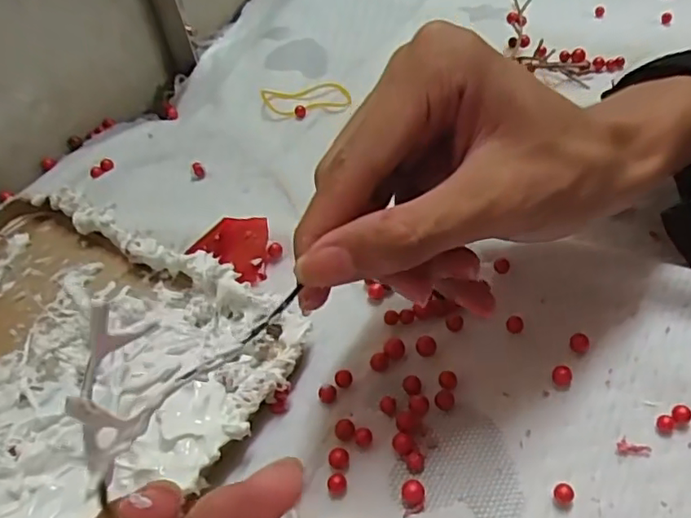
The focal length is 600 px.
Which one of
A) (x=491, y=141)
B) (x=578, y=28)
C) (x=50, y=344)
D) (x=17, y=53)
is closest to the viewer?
(x=491, y=141)

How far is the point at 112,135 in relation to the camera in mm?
407

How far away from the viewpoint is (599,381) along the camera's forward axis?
23.0 centimetres

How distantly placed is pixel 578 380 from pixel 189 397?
152 millimetres

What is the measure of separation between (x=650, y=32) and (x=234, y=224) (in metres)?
0.323

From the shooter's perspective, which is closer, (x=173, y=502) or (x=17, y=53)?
(x=173, y=502)

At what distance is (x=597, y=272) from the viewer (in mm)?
253

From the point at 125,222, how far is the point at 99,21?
16.9 centimetres

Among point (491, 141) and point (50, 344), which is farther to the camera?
point (50, 344)

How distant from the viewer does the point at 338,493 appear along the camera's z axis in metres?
0.211

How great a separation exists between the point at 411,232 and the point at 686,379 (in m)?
0.138

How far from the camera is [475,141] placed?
0.182 meters

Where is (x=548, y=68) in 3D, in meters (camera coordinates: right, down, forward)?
(0.127, -0.119, 0.366)

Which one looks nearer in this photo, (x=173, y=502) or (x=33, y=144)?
(x=173, y=502)

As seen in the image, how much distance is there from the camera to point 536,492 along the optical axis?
205mm

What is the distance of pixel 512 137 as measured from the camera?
179 mm

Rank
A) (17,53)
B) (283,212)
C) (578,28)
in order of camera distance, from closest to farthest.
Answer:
(283,212) < (17,53) < (578,28)

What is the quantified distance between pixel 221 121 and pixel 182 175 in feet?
0.159

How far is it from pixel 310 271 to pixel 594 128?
0.109 m

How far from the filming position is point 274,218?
30.3 centimetres

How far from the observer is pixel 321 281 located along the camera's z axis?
0.588 feet

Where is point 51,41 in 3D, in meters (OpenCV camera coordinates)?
(-0.176, -0.131, 0.370)

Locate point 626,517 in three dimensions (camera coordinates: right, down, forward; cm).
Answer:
(9.4, 8.7, 19.5)
